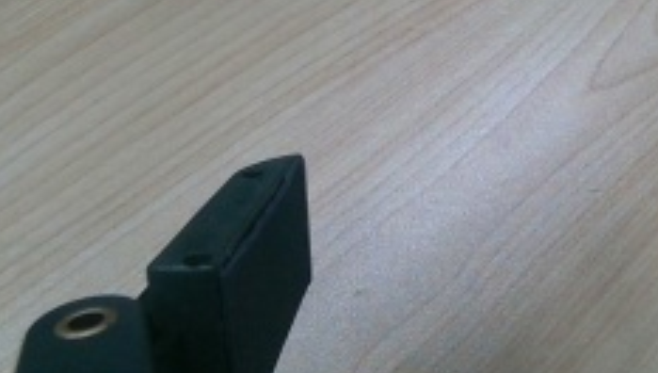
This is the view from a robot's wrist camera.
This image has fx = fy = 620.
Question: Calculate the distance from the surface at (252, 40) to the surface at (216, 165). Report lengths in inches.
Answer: 1.8 inches

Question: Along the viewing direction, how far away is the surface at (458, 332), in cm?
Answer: 13.0 centimetres

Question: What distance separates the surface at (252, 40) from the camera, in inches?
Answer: 7.4 inches

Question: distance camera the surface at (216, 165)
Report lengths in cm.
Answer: 16.4 centimetres

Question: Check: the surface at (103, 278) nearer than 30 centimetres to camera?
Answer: yes

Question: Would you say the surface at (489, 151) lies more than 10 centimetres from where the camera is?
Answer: yes

